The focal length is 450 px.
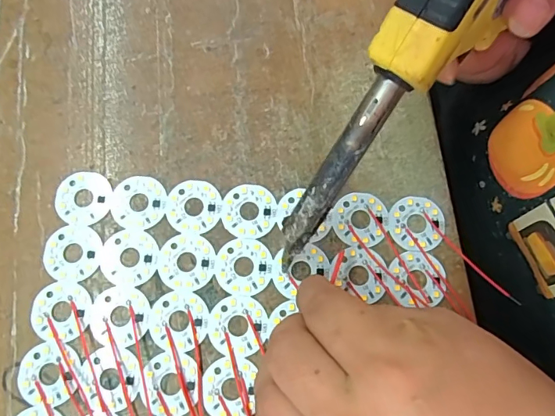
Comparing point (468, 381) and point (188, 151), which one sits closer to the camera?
point (468, 381)

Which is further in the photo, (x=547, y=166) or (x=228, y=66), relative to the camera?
(x=228, y=66)

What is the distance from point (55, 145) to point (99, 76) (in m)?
0.049

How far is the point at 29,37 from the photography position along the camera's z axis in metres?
0.274

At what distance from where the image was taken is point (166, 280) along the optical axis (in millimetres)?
237

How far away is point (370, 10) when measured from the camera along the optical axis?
0.281 meters

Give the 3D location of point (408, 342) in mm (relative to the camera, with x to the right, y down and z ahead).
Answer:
(45, 46, 152)

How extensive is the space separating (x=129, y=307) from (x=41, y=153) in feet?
0.340

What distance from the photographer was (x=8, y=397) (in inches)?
8.76

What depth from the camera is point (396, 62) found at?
0.581 ft

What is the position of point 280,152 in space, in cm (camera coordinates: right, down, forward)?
(0.2, -3.2, 25.7)

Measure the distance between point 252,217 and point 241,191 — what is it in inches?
0.63

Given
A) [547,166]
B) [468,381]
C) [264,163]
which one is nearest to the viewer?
[468,381]

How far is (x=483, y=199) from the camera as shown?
258 mm

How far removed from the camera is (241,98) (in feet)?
0.872

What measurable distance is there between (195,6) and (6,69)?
0.394 feet

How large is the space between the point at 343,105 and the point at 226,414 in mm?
180

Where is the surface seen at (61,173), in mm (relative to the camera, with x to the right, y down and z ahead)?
(-122, -20, 252)

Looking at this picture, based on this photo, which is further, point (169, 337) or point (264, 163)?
point (264, 163)

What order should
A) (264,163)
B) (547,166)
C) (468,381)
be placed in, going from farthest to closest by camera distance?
1. (264,163)
2. (547,166)
3. (468,381)

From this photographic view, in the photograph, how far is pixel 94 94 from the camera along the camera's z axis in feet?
0.870

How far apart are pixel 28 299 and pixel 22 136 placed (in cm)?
9.4

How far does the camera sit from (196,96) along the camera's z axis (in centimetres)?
26.5
